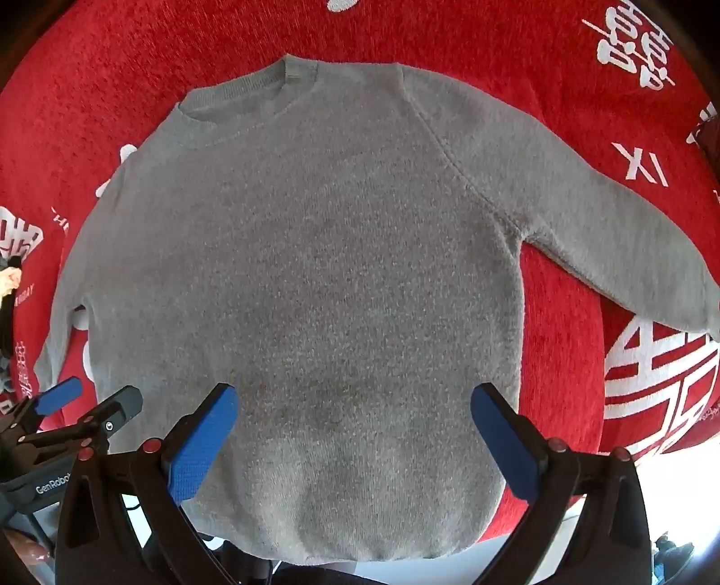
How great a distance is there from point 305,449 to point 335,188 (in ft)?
0.52

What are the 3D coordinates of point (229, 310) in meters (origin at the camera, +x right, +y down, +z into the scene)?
(-0.080, 0.002, 0.166)

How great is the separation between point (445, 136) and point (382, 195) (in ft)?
0.22

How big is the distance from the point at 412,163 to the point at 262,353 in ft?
0.49

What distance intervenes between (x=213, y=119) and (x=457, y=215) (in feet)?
0.78

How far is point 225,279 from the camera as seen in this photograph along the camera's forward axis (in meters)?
0.17

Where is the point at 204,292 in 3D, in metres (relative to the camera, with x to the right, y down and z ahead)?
(-0.102, -0.010, 0.170)

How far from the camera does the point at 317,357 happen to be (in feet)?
0.50

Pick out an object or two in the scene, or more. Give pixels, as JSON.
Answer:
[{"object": "large white emblem", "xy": [653, 387]}]

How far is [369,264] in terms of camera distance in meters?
0.15

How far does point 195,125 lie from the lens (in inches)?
7.75

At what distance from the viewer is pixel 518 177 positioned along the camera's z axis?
0.15 metres

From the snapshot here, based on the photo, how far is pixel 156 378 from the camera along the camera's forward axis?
167 millimetres

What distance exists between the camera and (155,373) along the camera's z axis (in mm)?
167

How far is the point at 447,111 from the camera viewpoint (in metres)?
0.16
